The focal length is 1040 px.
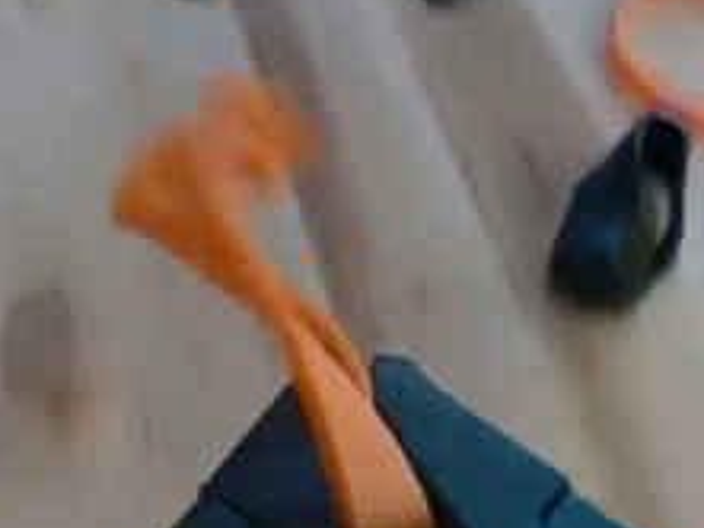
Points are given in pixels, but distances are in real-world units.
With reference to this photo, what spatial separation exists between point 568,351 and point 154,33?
13.6cm

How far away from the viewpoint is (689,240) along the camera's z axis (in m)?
0.27

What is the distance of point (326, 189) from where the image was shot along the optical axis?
0.835 feet

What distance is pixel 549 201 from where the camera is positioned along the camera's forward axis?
26.5 cm

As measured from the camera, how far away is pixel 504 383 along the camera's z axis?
0.761ft

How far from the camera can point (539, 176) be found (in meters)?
0.27

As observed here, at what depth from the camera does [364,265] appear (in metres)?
0.24

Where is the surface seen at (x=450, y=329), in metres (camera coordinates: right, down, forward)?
(0.022, 0.015, 0.238)

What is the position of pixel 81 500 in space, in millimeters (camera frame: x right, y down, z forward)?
(-53, 46, 199)

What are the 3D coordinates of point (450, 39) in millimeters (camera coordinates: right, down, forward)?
(27, -64, 294)

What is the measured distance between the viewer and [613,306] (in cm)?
24.6

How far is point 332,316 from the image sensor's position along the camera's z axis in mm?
234

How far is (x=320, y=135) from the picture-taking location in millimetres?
265

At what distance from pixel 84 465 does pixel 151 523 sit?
18 millimetres

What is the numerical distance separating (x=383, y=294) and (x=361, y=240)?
0.61 inches

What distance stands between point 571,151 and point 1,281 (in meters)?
0.15

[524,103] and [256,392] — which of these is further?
[524,103]

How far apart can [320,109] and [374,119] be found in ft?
0.05

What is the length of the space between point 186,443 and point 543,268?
0.10 meters

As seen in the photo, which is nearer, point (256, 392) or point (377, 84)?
point (256, 392)
